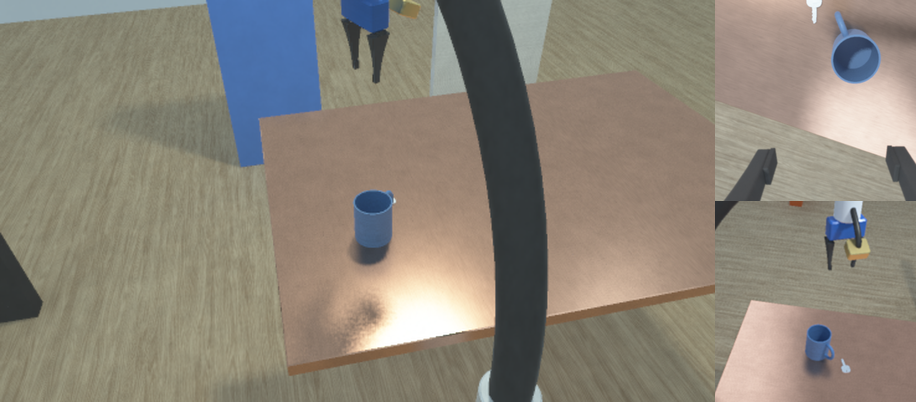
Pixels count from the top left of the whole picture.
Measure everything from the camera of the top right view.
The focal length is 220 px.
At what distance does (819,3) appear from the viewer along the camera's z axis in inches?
15.12

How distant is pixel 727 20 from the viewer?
0.415 metres

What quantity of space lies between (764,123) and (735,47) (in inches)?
45.93

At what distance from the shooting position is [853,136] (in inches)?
19.09

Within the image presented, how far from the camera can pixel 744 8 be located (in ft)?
1.325

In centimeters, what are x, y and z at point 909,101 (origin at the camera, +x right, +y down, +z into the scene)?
(19.4, 0.1, 44.0)

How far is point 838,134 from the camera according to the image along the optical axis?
48.7 cm

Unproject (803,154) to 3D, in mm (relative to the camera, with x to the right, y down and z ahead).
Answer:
(-83, 399, 1624)

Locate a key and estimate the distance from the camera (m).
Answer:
(814, 2), 0.384 m

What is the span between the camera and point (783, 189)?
69.83 inches

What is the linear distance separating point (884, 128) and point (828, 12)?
26.3cm

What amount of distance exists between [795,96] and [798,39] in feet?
0.378

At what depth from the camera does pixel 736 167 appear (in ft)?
5.664

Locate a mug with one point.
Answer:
(854, 55)

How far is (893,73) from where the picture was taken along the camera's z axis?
42.2 centimetres
